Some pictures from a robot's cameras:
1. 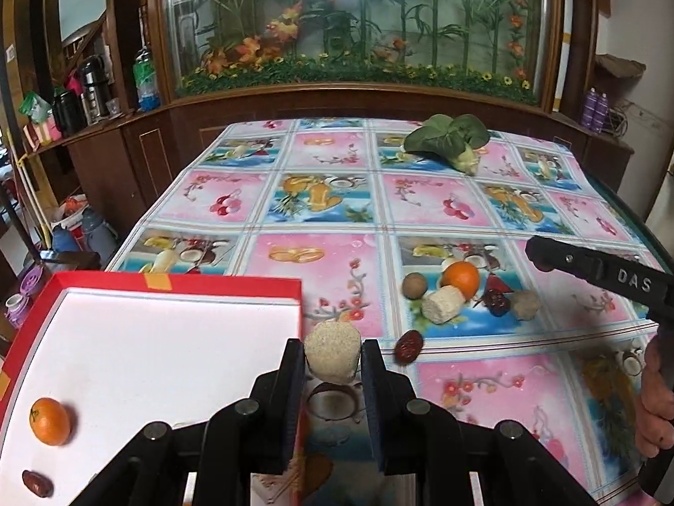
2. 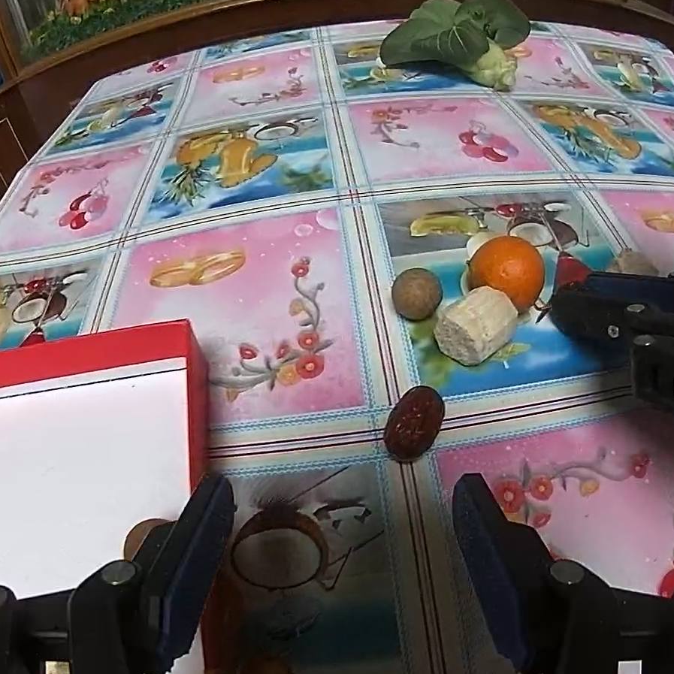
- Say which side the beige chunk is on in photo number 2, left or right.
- Right.
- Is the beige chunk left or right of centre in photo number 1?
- Right.
